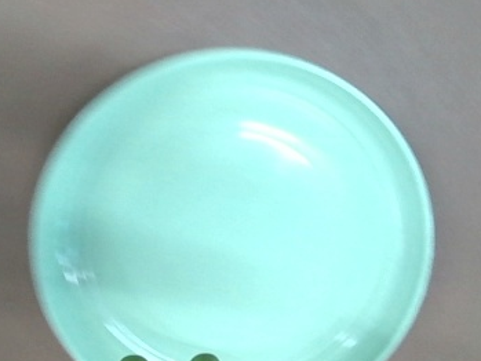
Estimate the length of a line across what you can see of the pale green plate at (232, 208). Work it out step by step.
Actual size ≈ 19.7 cm
Edge pixels: (39, 185), (427, 277)
Size in the image = sqrt((427 - 39)^2 + (277 - 185)^2) = 399 px
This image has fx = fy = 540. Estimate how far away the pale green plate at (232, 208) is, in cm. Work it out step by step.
Depth = focal length * actual size / size in the image = 540 * 19.7 / 399 = 26.7 cm
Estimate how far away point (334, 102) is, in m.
0.256
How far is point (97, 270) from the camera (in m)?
0.286
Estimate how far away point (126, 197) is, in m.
0.277
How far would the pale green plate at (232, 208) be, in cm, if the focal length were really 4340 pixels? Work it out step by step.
Depth = focal length * actual size / size in the image = 4340 * 19.7 / 399 = 214.3 cm
